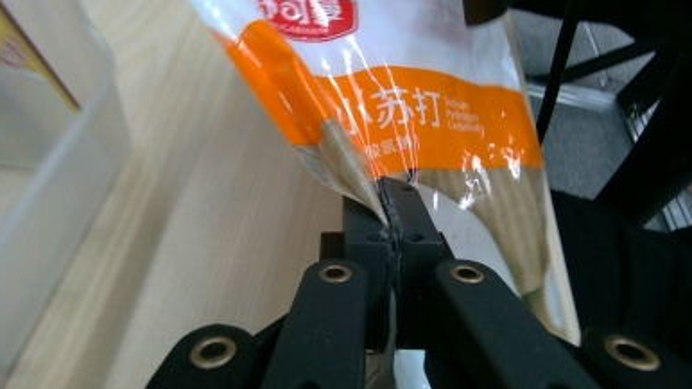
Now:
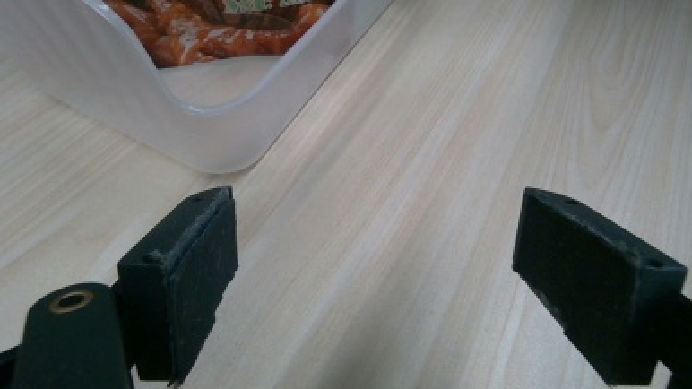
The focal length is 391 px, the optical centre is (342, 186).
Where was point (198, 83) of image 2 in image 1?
out of view
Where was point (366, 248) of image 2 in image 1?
out of view
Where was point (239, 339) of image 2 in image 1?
out of view
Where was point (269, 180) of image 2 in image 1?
out of view
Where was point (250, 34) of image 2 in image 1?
out of view
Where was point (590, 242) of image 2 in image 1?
on the gripper
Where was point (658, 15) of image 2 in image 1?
hidden
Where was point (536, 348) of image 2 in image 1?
out of view
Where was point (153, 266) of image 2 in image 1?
on the gripper
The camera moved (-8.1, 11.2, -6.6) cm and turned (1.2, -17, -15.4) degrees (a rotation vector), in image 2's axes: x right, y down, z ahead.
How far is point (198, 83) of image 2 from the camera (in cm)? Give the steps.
Same point in image 1: out of view, so can't triangulate
Estimated depth ≈ 20.8 cm
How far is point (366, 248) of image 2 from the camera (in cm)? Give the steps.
Same point in image 1: out of view, so can't triangulate
Estimated depth ≈ 16.4 cm
